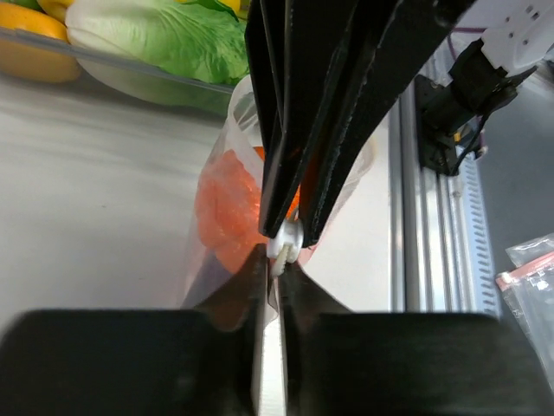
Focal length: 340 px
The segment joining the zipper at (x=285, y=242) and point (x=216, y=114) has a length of 32.3 centimetres.
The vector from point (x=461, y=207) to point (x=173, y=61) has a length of 43.0 centimetres.
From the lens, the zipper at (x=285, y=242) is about 11.1 centimetres away.
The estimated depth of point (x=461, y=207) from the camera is 49.1 centimetres.
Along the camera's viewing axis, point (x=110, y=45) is 29.0 centimetres out.
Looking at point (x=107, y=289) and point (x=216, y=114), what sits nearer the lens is point (x=107, y=289).
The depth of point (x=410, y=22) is 7.2 centimetres.
